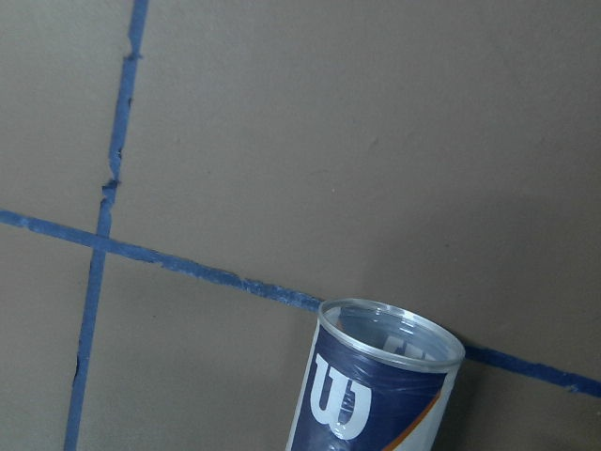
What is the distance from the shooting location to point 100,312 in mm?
308

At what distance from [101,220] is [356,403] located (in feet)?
0.681

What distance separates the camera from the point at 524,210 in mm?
250

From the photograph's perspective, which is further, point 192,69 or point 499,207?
point 192,69

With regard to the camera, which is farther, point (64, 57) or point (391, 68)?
point (64, 57)

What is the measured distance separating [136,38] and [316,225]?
16.7 cm

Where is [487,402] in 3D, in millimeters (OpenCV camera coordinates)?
(113, 106, 265)

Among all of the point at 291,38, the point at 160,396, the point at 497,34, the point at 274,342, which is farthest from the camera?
the point at 160,396

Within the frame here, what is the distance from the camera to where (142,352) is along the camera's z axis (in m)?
0.306

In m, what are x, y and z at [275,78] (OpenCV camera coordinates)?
(-0.016, -0.092, 0.268)

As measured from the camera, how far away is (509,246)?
0.831ft

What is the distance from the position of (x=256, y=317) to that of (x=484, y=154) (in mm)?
171

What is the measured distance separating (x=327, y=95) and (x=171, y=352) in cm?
20.0

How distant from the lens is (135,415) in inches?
12.32

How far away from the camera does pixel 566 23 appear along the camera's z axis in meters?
0.235

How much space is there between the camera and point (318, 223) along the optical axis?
0.895 ft

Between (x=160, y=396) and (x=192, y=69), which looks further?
(x=160, y=396)

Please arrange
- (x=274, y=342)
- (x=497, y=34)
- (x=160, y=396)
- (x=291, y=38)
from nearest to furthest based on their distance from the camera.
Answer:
1. (x=497, y=34)
2. (x=291, y=38)
3. (x=274, y=342)
4. (x=160, y=396)

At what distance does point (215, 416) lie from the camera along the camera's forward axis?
301 millimetres

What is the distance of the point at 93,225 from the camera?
0.989 feet

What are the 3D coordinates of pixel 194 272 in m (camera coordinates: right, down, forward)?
(-0.071, 0.029, 0.291)

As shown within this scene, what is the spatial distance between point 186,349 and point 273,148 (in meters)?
0.148
